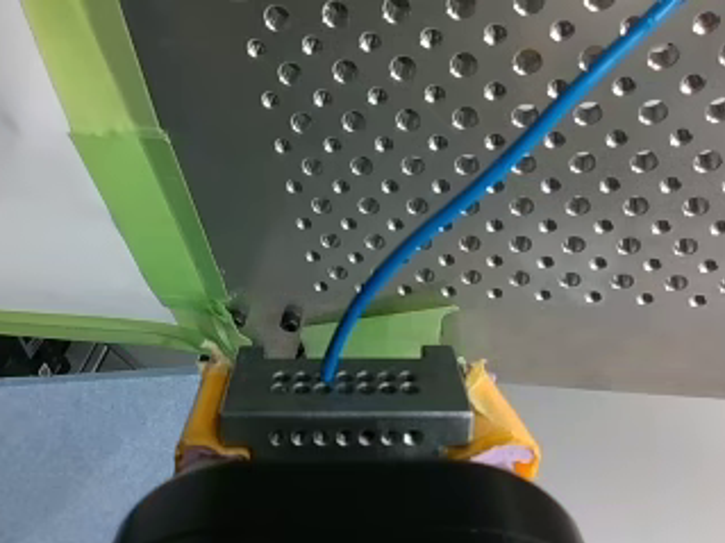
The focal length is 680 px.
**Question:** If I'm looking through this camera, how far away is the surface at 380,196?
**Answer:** That's 27.8 cm.

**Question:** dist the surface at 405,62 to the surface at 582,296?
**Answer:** It comes to 13.1 cm.

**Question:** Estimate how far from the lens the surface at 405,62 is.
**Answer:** It's about 23.5 cm away.

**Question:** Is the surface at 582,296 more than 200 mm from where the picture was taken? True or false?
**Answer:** True.

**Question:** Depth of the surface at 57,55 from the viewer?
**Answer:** I'd estimate 25.6 cm.

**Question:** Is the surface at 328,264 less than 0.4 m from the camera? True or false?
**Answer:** True.

